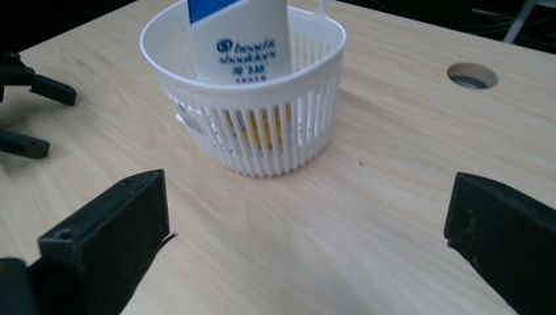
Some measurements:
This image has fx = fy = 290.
| the basket near (262,141) z distance from camera | 205 mm |
| distance from camera to the tube near (243,40) | 157 mm |
| depth gap the spot at (504,21) vs the spot at (160,46) | 1236 mm |
| less depth (the spot at (92,159) vs the spot at (332,76)) | The spot at (332,76) |
| the spot at (415,201) camera distance | 222 mm |
| estimated depth of the spot at (71,126) | 318 mm |
